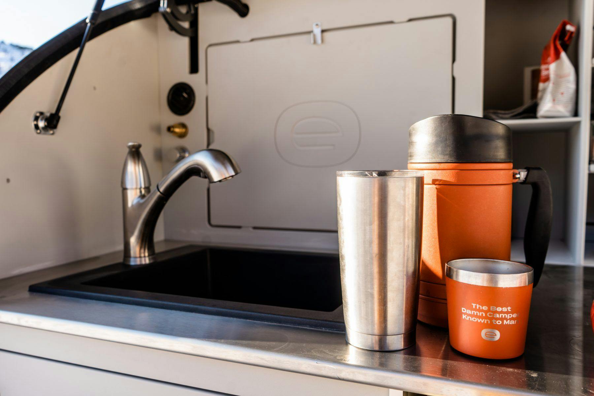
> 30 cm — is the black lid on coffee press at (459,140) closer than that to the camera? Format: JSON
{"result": false}
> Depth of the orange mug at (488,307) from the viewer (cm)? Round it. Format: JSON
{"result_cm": 57}
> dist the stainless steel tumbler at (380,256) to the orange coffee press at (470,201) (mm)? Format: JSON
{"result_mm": 130}
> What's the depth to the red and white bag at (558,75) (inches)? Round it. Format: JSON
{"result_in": 38}
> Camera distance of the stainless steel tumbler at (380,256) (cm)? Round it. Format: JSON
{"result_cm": 58}
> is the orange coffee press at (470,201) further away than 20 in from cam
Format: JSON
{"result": true}
